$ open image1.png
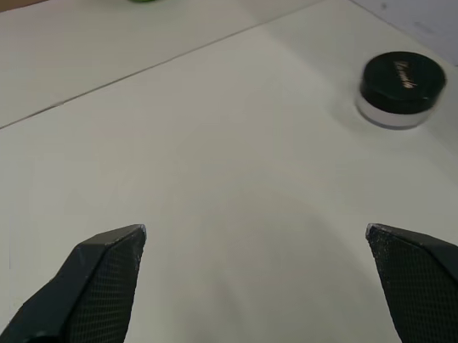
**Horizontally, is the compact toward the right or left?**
Right

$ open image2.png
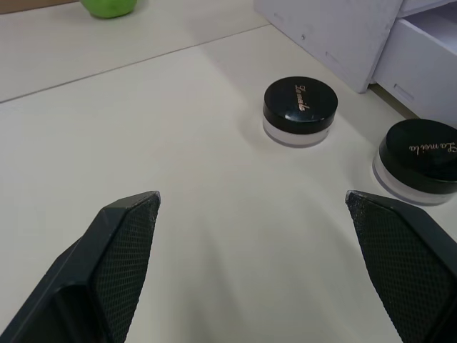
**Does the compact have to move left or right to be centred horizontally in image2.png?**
Left

